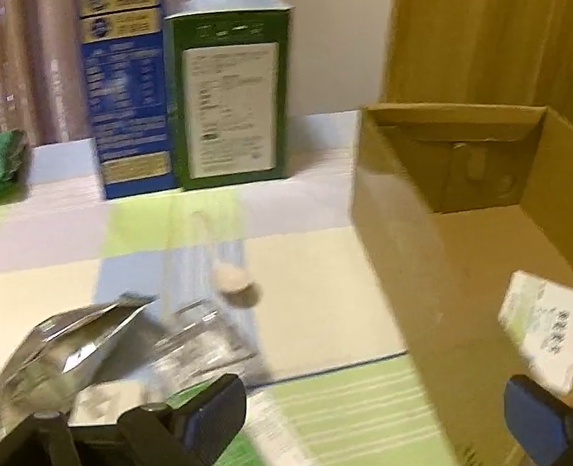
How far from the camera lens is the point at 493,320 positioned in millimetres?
227

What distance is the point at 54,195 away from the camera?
0.56 m

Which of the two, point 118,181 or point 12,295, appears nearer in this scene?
point 12,295

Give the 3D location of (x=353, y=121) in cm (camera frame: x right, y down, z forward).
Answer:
(9.5, -16.5, 71.7)

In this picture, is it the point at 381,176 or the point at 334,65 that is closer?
the point at 381,176

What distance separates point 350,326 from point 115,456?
0.32 m

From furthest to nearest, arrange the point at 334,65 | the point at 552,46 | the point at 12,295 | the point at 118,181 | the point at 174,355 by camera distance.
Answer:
the point at 334,65, the point at 552,46, the point at 118,181, the point at 12,295, the point at 174,355

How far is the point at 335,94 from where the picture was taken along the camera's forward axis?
0.97m

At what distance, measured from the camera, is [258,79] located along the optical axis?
1.647ft

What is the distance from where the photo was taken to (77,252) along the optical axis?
475mm

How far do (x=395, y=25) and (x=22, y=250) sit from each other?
577 mm

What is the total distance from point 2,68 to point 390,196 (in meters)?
1.34

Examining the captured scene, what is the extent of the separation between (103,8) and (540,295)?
483 millimetres

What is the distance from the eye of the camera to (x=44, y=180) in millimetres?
590

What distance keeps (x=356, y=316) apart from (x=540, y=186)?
0.26 metres

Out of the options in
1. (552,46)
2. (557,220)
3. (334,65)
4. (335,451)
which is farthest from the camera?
(334,65)

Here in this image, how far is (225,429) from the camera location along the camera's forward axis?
12.1 centimetres

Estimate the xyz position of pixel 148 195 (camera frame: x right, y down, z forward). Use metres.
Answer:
(-0.159, -0.044, 0.556)

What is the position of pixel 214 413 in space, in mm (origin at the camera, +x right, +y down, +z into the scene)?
(-19, 44, 117)

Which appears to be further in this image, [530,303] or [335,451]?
[530,303]

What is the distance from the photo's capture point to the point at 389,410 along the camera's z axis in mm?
331

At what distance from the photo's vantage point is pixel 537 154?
0.49 metres

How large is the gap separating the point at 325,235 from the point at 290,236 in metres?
0.04
